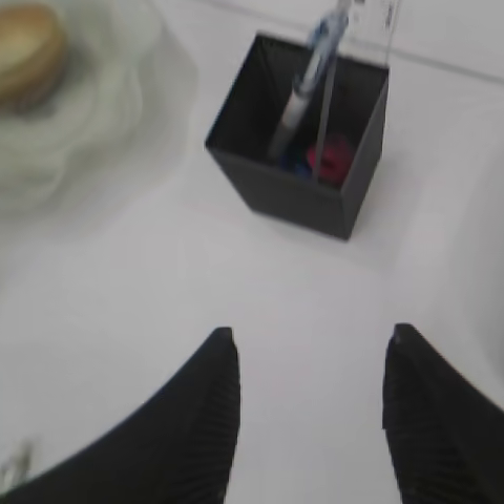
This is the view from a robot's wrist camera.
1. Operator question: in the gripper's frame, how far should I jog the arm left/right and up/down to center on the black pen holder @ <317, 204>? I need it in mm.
Right by 7 millimeters, down by 25 millimeters.
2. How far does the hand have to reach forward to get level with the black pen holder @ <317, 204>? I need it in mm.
153 millimeters.
